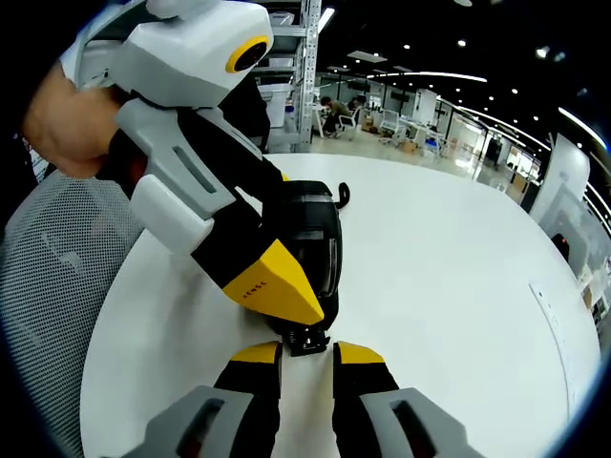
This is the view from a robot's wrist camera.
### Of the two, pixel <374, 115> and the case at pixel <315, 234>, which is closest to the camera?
The case at pixel <315, 234>

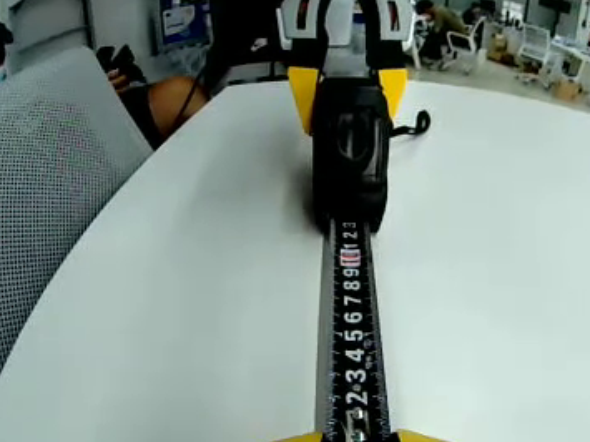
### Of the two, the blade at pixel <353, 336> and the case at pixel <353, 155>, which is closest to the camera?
The blade

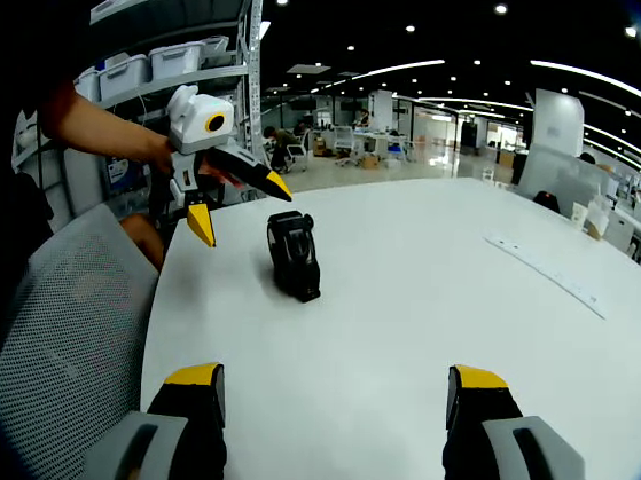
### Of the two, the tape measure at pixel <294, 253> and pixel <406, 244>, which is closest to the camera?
The tape measure at pixel <294, 253>

